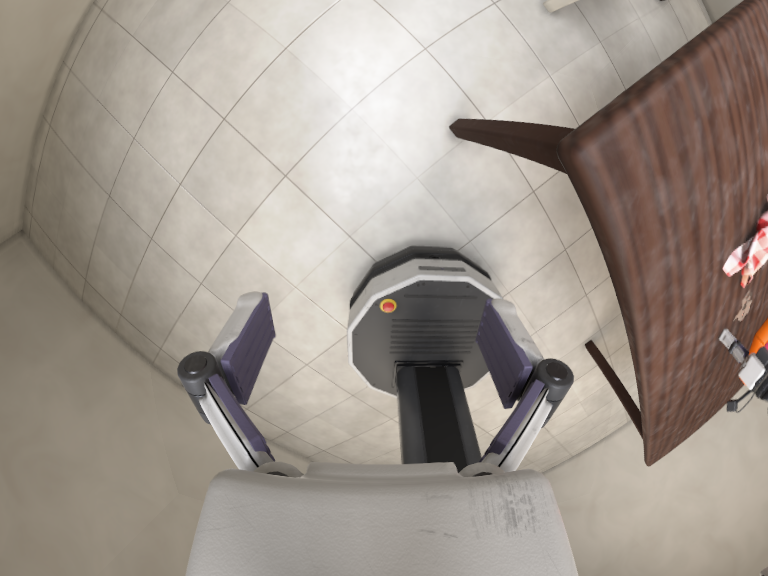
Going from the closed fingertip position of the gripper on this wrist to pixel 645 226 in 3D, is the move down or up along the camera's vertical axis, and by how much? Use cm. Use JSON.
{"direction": "up", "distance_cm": 8.1}

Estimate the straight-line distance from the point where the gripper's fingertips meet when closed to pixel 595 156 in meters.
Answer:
0.24

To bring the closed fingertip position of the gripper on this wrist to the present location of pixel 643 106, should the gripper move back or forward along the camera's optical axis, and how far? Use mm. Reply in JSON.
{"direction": "forward", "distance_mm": 42}

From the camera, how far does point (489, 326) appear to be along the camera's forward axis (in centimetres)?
12.6

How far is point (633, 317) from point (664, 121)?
256 mm

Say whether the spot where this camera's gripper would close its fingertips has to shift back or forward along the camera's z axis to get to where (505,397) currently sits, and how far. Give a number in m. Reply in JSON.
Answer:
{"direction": "back", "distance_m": 0.030}

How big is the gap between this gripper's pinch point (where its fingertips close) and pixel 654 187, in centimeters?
32.3

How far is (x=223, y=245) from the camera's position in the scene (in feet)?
3.38

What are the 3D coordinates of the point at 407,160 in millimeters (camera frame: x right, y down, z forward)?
(74, -402, 900)

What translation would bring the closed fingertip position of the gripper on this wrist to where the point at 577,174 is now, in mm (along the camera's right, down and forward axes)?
(185, -120, 96)

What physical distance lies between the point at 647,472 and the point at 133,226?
3740mm

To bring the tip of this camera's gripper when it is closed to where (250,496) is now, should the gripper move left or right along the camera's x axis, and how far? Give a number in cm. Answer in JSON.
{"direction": "left", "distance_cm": 2.1}

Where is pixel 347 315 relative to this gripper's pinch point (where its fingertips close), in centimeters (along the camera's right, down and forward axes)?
(-14.3, 9.7, 107.2)

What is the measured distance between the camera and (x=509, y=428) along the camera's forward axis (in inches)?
2.89

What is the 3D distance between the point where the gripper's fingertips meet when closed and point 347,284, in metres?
1.01

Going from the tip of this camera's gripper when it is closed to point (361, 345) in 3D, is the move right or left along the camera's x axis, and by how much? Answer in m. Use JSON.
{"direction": "left", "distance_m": 0.069}

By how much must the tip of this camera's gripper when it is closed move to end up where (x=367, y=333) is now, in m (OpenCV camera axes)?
(-0.048, 0.127, 0.795)

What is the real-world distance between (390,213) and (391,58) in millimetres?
510

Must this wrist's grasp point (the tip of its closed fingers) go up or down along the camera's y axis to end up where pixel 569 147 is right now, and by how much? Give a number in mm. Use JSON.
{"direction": "up", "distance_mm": 142}

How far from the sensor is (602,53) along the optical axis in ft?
2.13
